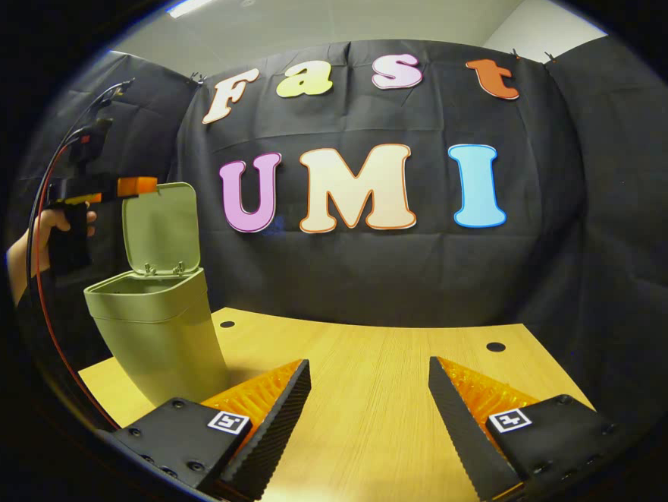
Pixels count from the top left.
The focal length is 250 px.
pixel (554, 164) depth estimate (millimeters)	519
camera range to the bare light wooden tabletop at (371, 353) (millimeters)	562
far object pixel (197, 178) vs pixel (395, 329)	pixel (197, 178)
